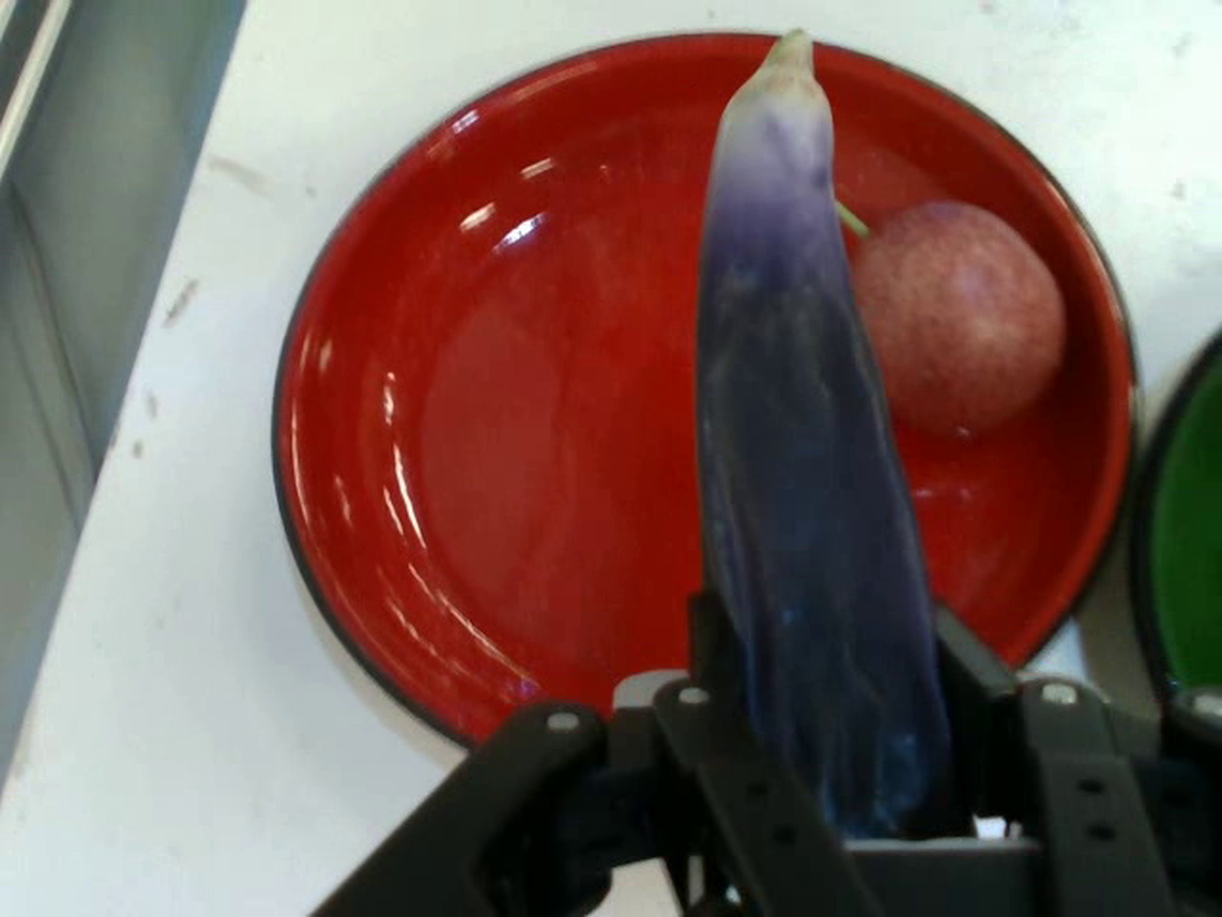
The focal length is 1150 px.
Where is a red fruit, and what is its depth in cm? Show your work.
Pixel: (959, 316)
Edges: (931, 202), (1001, 424)
Size in the image = sqrt((1001 - 931)^2 + (424 - 202)^2) = 233 px
Real size: about 6.3 cm
Depth = focal length * real size / size in the image = 1150 * 6.3 / 233 = 31.1 cm
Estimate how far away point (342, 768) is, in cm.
33.4
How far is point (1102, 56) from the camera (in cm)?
39.6
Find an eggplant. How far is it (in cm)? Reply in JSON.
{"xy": [812, 518], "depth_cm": 15.9}
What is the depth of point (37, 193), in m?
0.602
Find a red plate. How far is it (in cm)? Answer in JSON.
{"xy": [461, 440], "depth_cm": 36.5}
